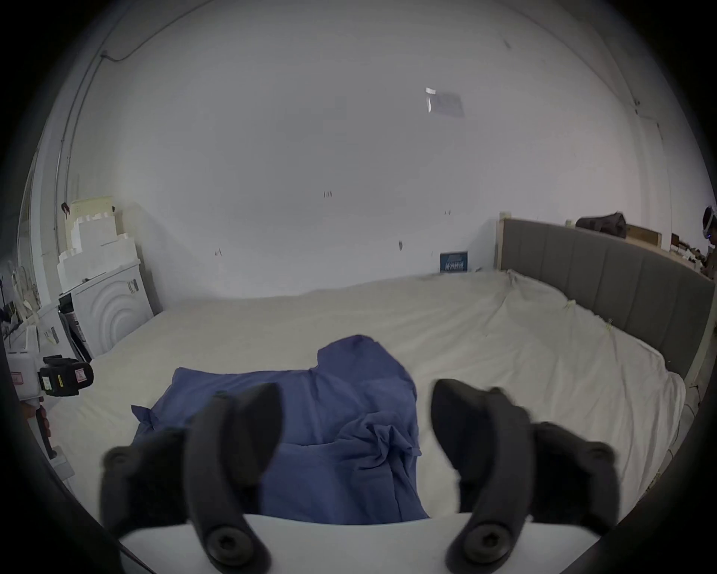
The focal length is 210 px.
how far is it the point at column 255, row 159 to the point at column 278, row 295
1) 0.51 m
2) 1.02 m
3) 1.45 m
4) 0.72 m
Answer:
4
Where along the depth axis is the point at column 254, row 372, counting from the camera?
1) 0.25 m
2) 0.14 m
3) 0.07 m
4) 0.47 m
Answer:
4
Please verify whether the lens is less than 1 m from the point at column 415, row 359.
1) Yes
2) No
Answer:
1
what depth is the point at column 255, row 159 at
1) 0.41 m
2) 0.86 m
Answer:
2
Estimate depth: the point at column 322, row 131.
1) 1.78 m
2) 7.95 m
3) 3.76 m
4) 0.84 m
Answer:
4
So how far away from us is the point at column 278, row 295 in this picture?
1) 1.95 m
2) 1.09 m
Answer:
2
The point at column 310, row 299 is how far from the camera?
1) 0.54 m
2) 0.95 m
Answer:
2
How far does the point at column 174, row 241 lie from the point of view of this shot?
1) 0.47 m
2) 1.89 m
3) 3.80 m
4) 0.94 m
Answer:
4
